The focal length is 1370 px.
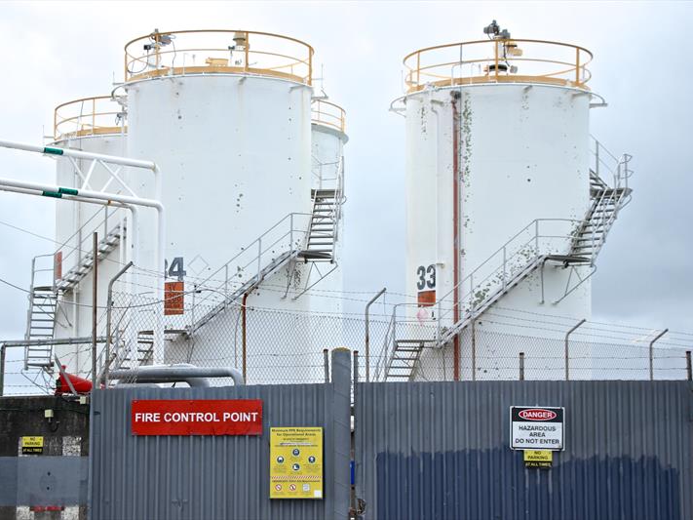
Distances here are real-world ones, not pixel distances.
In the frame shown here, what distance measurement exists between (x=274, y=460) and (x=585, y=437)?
4.46 metres

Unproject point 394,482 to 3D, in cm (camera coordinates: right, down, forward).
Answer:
(68, 318, 1962)

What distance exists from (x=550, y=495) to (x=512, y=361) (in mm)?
16394

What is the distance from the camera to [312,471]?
19.7 meters

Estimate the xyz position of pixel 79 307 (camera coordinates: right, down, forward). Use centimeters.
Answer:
(-807, 144, 4154)

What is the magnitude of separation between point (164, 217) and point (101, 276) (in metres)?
10.5

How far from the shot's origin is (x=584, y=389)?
1950 cm

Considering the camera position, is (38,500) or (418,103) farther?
(418,103)

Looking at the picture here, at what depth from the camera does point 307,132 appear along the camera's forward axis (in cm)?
3695

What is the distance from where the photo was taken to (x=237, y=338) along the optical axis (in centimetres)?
3477

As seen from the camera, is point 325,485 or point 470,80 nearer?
point 325,485

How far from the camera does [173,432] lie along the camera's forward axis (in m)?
20.1

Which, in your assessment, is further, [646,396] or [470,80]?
[470,80]

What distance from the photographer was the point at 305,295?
121 feet

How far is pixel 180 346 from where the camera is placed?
3491 centimetres

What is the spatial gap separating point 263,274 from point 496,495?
1693 centimetres

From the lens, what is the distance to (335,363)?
19580mm

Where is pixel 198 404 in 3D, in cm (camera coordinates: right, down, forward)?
(-216, 211, 2007)

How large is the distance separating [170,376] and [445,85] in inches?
664

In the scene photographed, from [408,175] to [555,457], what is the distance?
64.3 feet

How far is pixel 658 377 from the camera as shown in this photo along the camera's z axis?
93.3 ft
